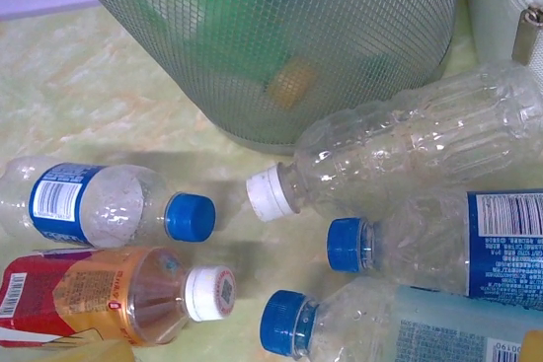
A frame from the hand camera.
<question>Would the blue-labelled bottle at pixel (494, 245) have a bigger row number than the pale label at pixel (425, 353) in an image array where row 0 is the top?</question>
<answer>No.</answer>
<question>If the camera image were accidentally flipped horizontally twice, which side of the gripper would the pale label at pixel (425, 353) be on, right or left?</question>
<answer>Right.</answer>
